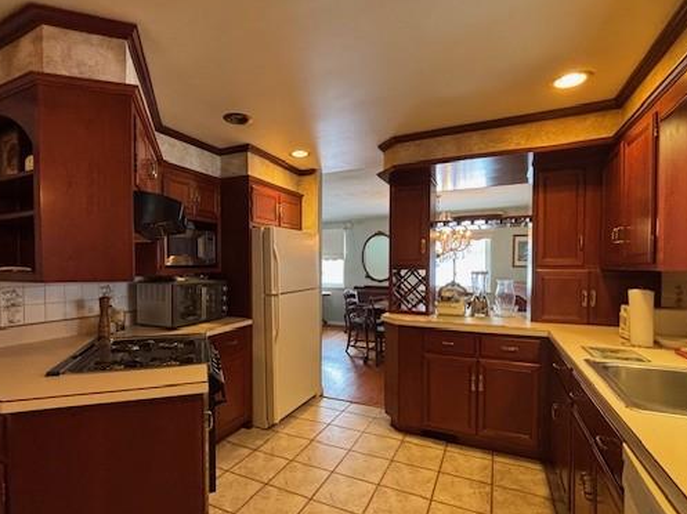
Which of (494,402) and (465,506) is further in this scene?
(494,402)

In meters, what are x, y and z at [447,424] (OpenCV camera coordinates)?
(0.73, 1.22, 2.73)

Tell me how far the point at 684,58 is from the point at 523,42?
566 millimetres

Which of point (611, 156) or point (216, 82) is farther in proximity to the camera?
point (611, 156)

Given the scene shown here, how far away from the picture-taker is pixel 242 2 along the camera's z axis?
4.65 feet

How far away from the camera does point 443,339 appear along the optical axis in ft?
9.01

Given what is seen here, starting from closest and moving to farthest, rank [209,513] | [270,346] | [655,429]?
[655,429]
[209,513]
[270,346]

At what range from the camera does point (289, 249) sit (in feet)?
10.2

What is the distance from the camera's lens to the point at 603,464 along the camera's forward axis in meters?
1.31

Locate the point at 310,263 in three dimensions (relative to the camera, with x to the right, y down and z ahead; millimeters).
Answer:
(-325, 65, 3438)

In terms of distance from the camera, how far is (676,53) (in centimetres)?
175

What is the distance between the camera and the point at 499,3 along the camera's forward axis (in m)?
1.51

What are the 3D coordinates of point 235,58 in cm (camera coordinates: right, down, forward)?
(-52, -94, 179)

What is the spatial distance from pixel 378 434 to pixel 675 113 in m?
2.53

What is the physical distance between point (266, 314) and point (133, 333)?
979 mm

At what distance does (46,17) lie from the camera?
4.55ft

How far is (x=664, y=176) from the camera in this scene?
1.79 metres

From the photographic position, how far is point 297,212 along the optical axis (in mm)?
3746

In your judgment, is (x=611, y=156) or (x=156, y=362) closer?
(x=156, y=362)

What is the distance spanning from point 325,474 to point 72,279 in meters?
1.83

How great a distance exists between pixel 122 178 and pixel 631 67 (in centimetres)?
249

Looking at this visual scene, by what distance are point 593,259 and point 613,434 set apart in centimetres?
174

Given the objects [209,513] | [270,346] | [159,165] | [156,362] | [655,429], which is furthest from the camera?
[270,346]
